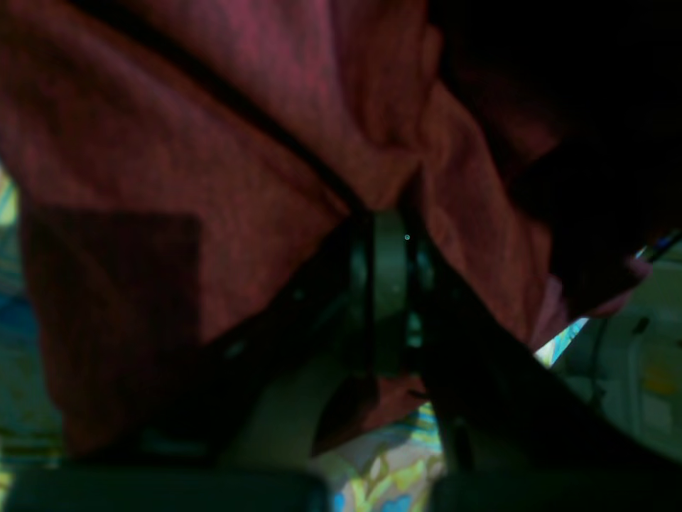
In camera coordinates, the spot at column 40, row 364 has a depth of 7.9 cm.
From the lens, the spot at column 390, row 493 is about 13.4 cm away.
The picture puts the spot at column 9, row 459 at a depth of 7.7 cm.
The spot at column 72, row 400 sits 8.1 cm from the camera.
